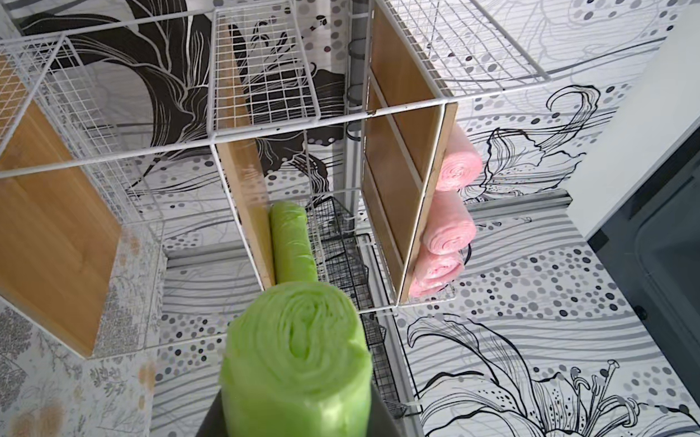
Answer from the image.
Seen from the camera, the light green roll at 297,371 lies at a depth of 6.9 centimeters.
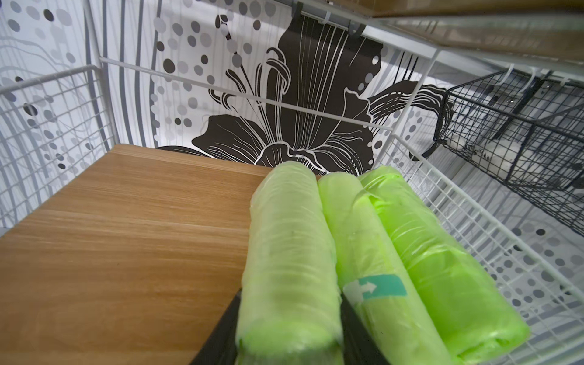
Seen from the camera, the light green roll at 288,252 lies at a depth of 8.2 centimeters.
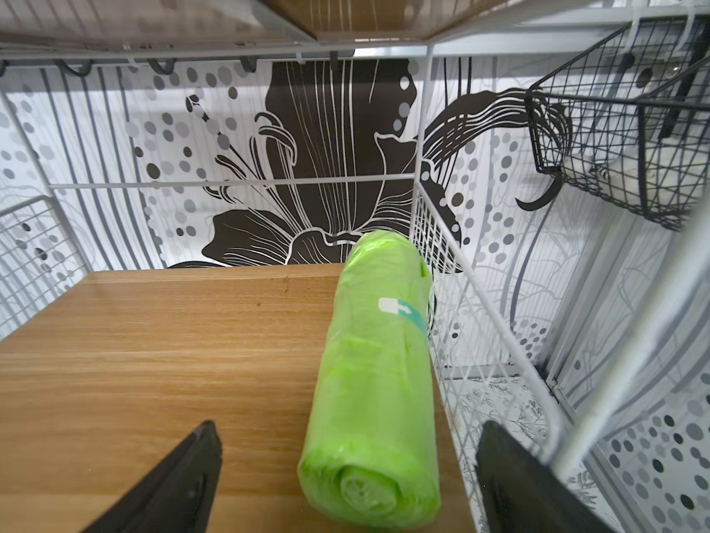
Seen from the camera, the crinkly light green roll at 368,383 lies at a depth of 10.6 centimeters.
